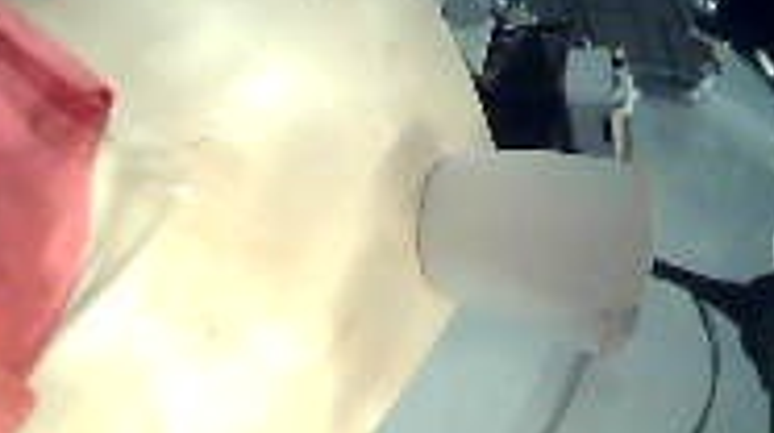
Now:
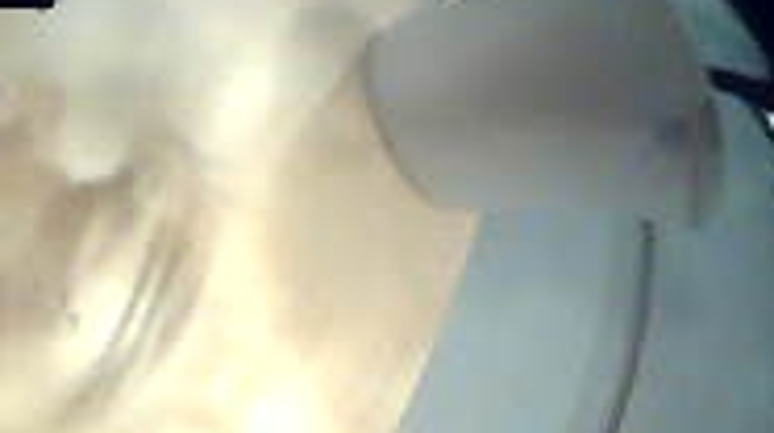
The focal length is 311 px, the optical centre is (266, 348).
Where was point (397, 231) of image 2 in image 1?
[405, 303]
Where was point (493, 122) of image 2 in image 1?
[492, 267]
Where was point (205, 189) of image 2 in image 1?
[311, 258]
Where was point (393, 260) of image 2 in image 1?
[397, 322]
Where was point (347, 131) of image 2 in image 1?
[398, 232]
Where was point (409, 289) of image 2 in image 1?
[401, 343]
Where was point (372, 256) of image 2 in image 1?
[386, 318]
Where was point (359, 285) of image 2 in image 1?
[374, 335]
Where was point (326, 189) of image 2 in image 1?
[375, 271]
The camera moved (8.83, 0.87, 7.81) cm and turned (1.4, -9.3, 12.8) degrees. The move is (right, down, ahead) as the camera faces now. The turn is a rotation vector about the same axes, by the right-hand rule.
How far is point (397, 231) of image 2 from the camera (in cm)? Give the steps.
Same point in image 1: (405, 303)
Lens distortion: too large to triangulate
Estimated depth ~ 21.2 cm
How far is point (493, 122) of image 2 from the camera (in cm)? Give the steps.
Same point in image 1: (492, 267)
Lens distortion: too large to triangulate
Estimated depth ~ 11.5 cm
